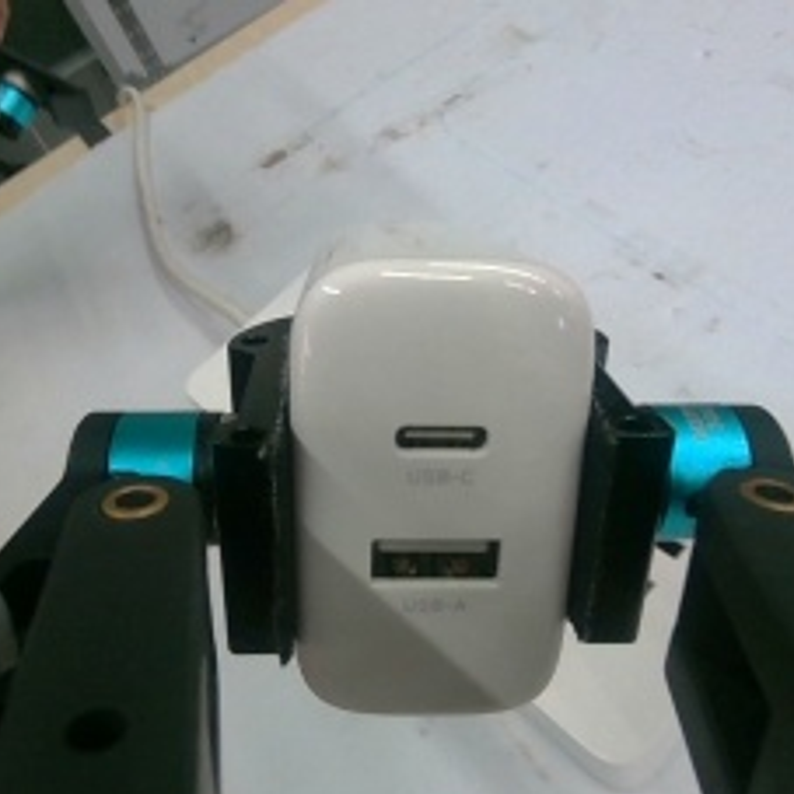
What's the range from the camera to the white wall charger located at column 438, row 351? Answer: 87mm.
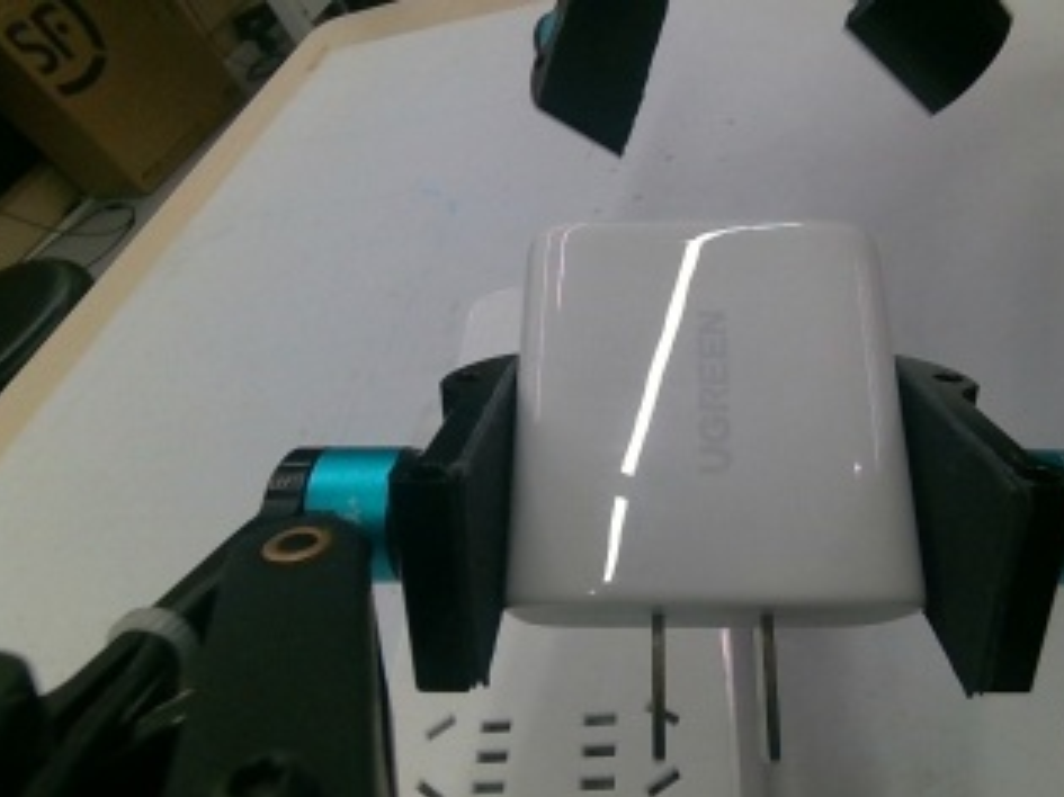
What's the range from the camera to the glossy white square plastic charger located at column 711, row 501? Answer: 89mm.
